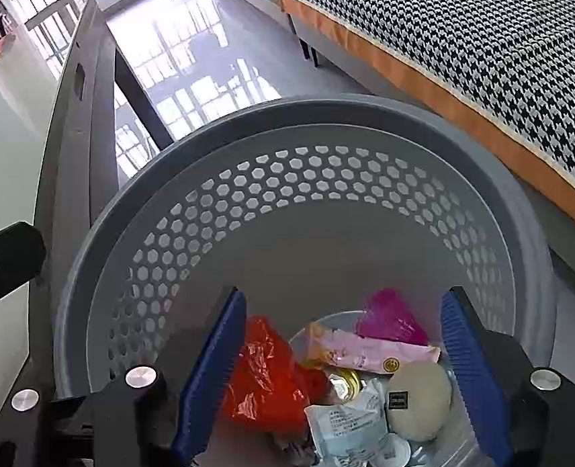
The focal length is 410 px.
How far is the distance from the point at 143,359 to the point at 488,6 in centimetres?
89.1

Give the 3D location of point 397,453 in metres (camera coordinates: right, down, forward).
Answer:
(0.092, 0.201, 0.325)

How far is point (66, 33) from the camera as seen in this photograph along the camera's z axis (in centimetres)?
53.0

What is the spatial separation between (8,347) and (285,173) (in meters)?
0.217

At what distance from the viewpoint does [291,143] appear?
27.1 cm

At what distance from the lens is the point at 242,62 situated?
175.3 cm

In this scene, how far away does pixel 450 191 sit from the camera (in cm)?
21.9

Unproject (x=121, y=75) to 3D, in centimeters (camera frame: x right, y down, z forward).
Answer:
(-46.8, -41.9, 101.4)

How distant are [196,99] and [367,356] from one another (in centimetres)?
154.7

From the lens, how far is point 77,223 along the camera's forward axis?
1.069ft

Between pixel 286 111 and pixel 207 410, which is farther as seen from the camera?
pixel 286 111

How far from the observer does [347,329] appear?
426 millimetres

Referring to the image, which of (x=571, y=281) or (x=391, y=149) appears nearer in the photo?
(x=391, y=149)

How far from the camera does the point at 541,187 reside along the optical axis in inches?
22.09

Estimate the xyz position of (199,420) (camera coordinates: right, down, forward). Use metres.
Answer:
(-0.019, 0.038, 0.077)

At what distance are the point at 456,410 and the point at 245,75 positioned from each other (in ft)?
5.333

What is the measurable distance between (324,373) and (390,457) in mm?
103

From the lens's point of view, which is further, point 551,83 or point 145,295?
point 551,83

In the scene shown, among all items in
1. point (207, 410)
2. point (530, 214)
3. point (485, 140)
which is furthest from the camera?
point (485, 140)

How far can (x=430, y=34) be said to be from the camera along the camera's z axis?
68.9cm

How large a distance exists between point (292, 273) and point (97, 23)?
0.730 meters

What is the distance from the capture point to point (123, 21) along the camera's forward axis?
2833 mm

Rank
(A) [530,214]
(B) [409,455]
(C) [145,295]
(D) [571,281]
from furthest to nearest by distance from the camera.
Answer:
1. (D) [571,281]
2. (B) [409,455]
3. (C) [145,295]
4. (A) [530,214]
